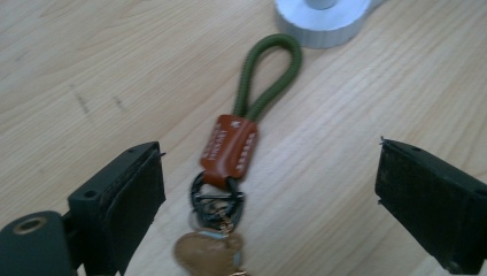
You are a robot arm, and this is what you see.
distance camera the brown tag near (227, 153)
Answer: 131 millimetres.
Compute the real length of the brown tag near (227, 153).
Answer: 38 millimetres.
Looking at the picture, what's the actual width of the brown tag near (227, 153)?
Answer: 25 millimetres.
